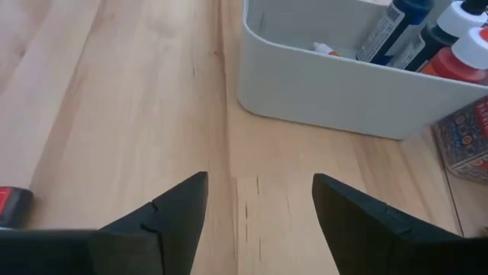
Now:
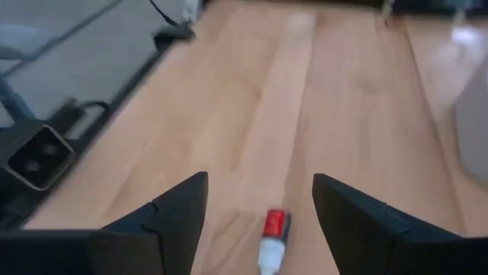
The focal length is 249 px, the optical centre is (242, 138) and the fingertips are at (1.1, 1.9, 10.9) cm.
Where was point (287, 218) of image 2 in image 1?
[20, 196]
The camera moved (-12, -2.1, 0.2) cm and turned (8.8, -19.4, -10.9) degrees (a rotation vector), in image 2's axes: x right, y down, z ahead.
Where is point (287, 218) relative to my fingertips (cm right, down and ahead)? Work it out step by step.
In image 1: (20, 196)
Lens distortion: small
With the camera's turn undone = (20, 196) rotated by (-8.8, 19.4, 10.9) degrees = (127, 193)
Disparity in x = 127 - 287 = -160 px
Pixels from centre = 127 - 242 = -115 px
Depth = (focal length × move right - pixels from centre × move ahead) / disparity = (249 × (-12) - (-115) × 0.2) / (-160) = (-2988 - (-23)) / (-160) = -2965 / (-160) = 18.5 cm
Right of the camera = (x - centre x) × depth / focal length = (287 - 242) × 18.5 / 249 = 3.3 cm
Down from the camera = (y - centre y) × depth / focal length = (218 - 138) × 18.5 / 249 = 5.9 cm
Offset = (right, down, depth) - fingertips = (3.3, 5.9, 18.5) - (1.1, 1.9, 10.9) = (2.2, 4.0, 7.6) cm
Between the fingers? no
